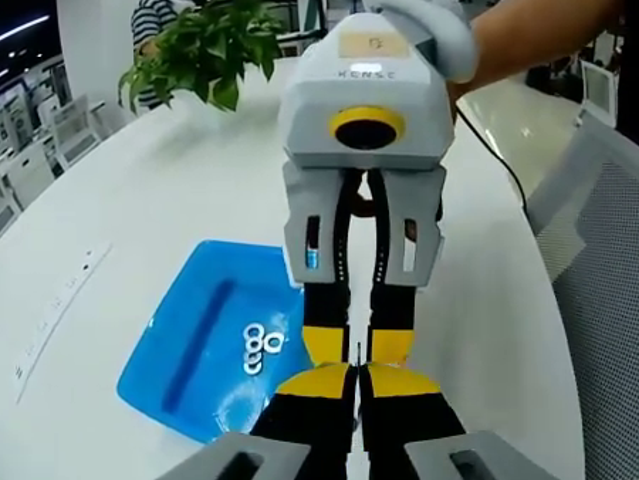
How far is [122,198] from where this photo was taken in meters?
0.481

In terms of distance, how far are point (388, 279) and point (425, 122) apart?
3.00 inches

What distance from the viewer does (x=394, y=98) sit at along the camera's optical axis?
87mm

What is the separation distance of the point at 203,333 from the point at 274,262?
0.317 feet

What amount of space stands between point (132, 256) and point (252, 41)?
0.464 meters

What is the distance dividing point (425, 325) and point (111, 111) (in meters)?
3.074

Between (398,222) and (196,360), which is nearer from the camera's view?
(398,222)

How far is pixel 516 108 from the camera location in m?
2.923

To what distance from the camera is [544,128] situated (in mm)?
2445

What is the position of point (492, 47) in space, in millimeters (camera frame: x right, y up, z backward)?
(129, 150, -168)

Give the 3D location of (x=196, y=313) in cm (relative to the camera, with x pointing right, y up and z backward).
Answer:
(-11.6, -6.8, -25.9)

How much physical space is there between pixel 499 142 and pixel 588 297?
8.406 feet

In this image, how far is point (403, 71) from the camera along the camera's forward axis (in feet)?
0.273

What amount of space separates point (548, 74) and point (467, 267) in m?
5.615

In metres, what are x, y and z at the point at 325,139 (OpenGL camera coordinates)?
(0.002, 0.039, -0.113)

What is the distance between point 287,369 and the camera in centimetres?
22.1

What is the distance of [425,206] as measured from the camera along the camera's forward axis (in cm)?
14.3

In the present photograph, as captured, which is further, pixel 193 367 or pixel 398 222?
pixel 193 367

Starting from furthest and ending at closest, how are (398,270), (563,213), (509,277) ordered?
(563,213) → (509,277) → (398,270)

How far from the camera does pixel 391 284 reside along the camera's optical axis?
5.58 inches

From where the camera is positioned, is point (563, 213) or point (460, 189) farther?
point (460, 189)

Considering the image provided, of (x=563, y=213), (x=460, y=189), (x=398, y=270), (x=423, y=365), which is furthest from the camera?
(x=460, y=189)

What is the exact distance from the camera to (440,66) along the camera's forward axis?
98 mm
